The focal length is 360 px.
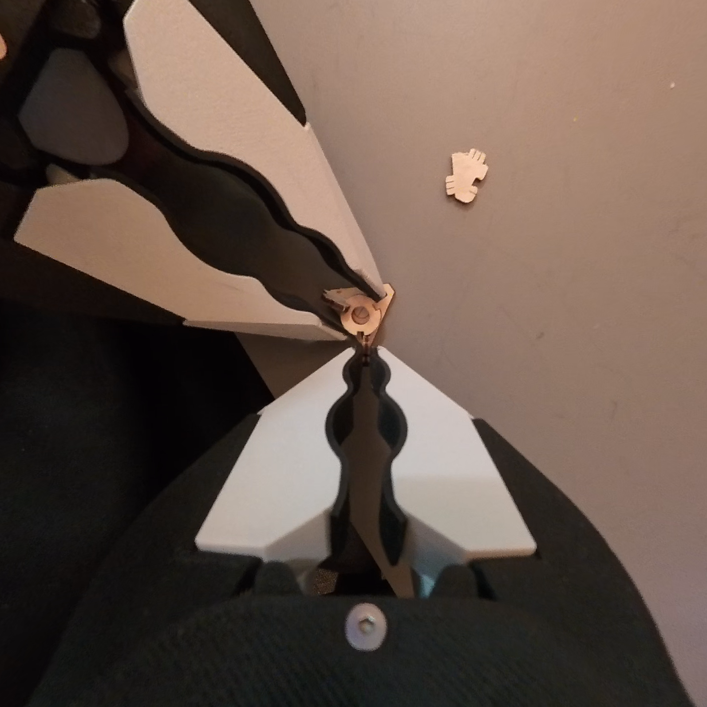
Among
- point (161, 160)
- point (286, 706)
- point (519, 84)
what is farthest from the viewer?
point (161, 160)

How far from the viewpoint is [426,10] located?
0.426 ft

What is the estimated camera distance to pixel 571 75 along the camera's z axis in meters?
0.125

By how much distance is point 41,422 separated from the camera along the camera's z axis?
5.96 inches

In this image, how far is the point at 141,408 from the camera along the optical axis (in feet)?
0.548

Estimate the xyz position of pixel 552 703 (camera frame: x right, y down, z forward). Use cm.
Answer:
(2.4, 4.2, 3.9)

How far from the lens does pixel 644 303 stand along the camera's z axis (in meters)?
0.136

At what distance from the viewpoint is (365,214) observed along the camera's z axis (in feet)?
0.499

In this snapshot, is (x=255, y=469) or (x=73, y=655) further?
(x=255, y=469)

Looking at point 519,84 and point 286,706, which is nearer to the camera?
point 286,706

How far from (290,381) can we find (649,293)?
0.517ft

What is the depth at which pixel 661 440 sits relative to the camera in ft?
0.485

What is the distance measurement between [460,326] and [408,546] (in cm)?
10.6

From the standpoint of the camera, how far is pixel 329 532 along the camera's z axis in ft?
0.224

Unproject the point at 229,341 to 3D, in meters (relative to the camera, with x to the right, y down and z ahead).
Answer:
(-0.063, -0.005, 0.186)

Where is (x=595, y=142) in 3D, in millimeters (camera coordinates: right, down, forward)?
(85, -73, 128)

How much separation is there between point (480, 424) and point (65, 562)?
161mm

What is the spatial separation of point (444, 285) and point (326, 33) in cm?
10.0

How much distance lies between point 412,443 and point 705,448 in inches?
5.92

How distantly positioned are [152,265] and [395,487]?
0.286ft

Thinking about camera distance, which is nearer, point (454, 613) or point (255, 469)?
point (454, 613)

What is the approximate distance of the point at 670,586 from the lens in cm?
16.4

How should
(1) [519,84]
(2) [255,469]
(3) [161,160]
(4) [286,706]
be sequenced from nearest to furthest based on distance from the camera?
1. (4) [286,706]
2. (2) [255,469]
3. (1) [519,84]
4. (3) [161,160]
